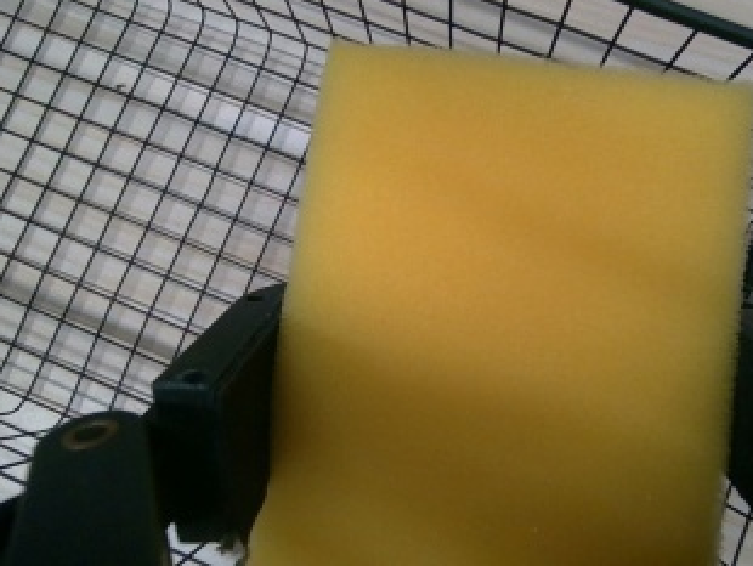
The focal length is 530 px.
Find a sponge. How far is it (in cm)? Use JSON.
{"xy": [504, 377], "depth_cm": 7.8}
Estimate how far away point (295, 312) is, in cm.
8.1
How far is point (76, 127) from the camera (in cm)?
18.2
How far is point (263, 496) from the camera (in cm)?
7.9
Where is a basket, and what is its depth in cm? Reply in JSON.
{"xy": [120, 100], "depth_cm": 18.3}
